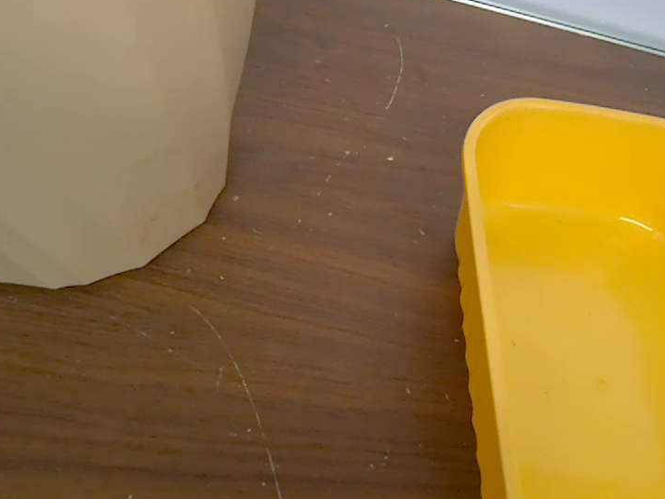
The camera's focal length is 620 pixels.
**Could you estimate how far the point at (35, 323) is from the camera?**
Looks like 28.9 centimeters.

**Depth to the point at (535, 289), please.**
Approximately 32.3 centimeters.

**Which of the point at (112, 235) and the point at (283, 98) is at the greater distance from the camera?**
The point at (283, 98) lies farther out.

